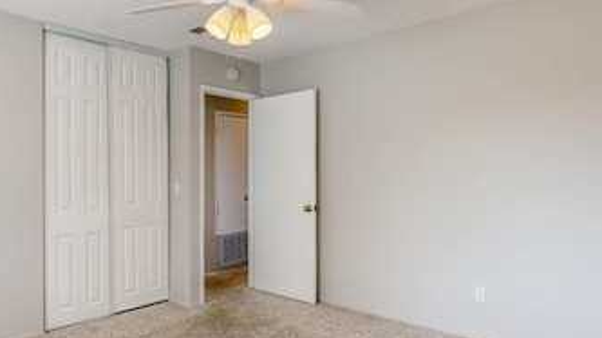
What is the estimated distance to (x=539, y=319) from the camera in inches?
128

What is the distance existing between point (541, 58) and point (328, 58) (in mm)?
1671

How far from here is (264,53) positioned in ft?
14.2

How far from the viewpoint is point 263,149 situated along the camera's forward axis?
179 inches

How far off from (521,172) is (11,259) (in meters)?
3.62

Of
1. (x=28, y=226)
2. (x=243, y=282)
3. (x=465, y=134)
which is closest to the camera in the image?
(x=28, y=226)

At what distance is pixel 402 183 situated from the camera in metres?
3.83

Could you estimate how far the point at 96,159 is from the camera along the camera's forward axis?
3.50 metres

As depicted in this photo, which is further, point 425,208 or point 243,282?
point 243,282

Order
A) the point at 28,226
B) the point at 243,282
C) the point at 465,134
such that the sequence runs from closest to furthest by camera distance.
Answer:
the point at 28,226
the point at 465,134
the point at 243,282

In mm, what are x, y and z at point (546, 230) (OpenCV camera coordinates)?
(1564, 410, 3243)

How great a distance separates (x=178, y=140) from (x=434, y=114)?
2.19 metres

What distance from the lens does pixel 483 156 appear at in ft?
11.4

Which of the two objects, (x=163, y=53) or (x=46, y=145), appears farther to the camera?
(x=163, y=53)

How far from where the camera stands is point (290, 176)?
4358 millimetres

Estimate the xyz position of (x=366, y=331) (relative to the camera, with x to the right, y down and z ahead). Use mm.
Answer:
(459, 1251, 3517)

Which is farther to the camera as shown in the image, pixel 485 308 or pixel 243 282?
pixel 243 282

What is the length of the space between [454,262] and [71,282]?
2.98 metres

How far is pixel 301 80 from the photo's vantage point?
14.5ft

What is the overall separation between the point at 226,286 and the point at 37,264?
2052 mm

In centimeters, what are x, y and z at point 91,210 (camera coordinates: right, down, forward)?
(-176, 35, 345)

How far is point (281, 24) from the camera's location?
350 cm

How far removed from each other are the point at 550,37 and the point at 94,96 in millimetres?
3325
